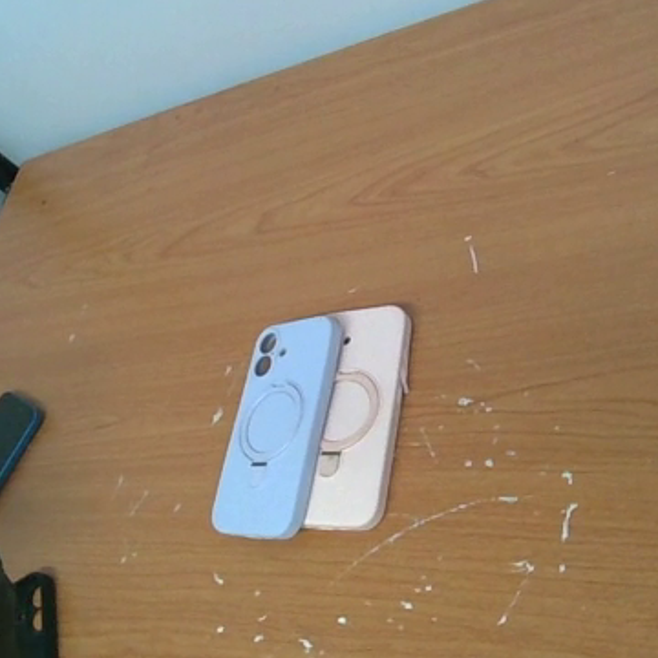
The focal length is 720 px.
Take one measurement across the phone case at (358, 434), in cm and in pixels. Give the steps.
Actual span ~ 14.8 cm
Edges: (344, 528), (377, 308)
Span in pixels = sqrt((377 - 344)**2 + (528 - 308)**2) = 222 px
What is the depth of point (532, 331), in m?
0.439
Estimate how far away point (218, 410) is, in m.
0.533
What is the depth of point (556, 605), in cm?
35.7
